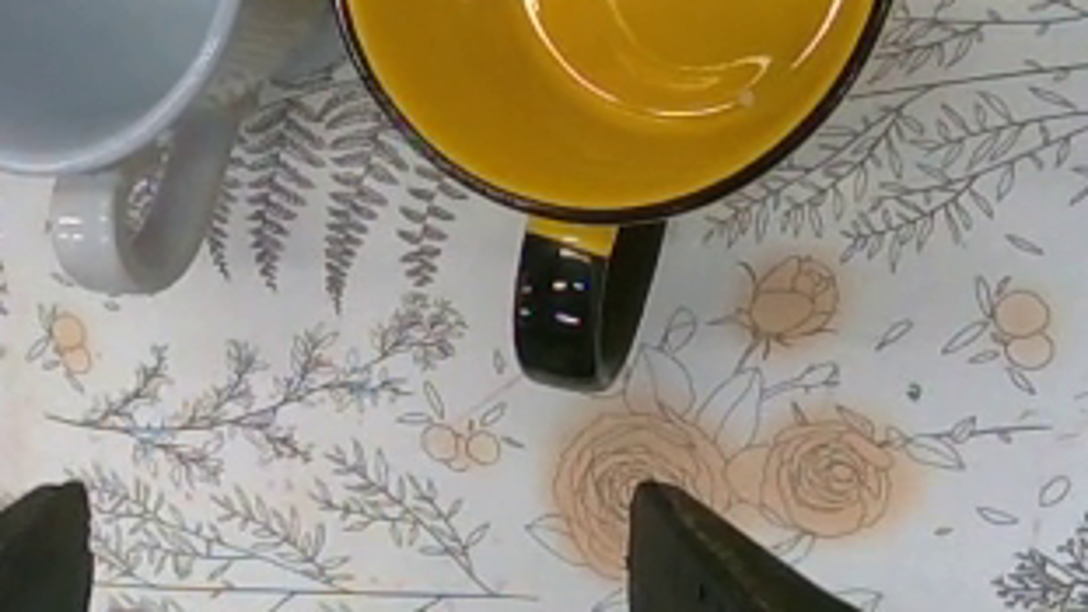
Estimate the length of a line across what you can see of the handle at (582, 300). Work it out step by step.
Actual size: about 2.8 cm
Endpoints: (568, 385), (594, 230)
Size in the image = sqrt((594 - 568)^2 + (385 - 230)^2) = 157 px
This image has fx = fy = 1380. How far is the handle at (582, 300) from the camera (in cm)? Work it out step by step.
Depth = focal length * actual size / size in the image = 1380 * 2.8 / 157 = 24.6 cm
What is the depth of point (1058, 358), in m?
0.273
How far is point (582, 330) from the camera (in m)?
0.230
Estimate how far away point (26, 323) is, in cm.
36.6
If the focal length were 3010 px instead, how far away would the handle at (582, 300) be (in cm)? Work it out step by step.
Depth = focal length * actual size / size in the image = 3010 * 2.8 / 157 = 53.7 cm
